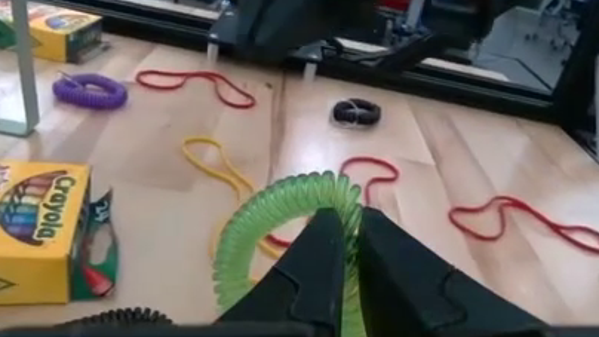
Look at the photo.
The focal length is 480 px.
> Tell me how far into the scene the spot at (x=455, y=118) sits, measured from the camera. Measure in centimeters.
Roughly 51.6 centimeters from the viewpoint.
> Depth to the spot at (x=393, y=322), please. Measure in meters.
About 0.073 meters.
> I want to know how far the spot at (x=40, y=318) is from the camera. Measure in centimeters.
The camera is 20.4 centimeters from the spot at (x=40, y=318).
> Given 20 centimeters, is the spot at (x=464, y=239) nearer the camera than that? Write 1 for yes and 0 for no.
0
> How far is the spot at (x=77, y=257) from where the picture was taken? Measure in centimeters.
21.5 centimeters, roughly.
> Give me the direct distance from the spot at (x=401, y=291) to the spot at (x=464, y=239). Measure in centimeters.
Around 26.8 centimeters.
